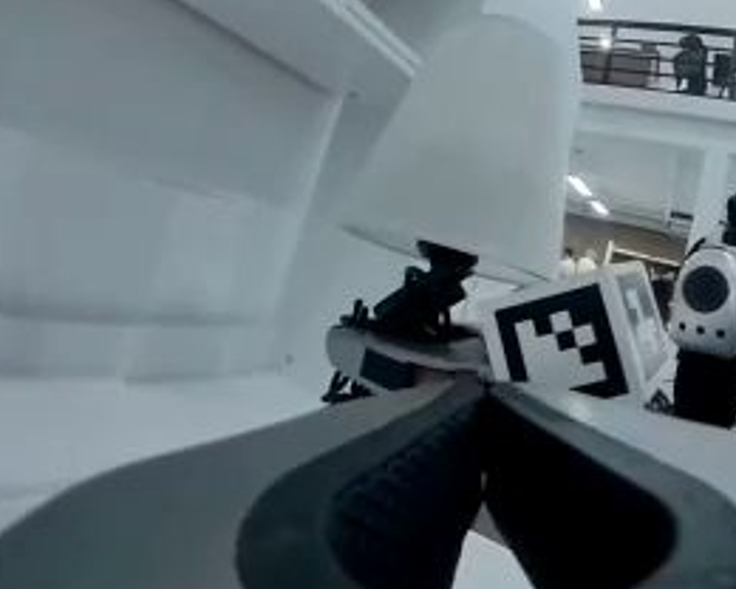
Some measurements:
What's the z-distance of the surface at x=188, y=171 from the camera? 0.606 m.
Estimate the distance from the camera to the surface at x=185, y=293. 0.674 m.
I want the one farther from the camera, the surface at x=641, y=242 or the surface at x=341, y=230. The surface at x=641, y=242.
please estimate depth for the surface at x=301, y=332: 0.804 m.
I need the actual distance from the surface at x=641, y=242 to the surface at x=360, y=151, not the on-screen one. 5.165 m.
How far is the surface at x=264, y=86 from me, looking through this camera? 0.637 m.
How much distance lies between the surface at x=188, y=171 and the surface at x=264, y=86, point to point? 0.180 m.
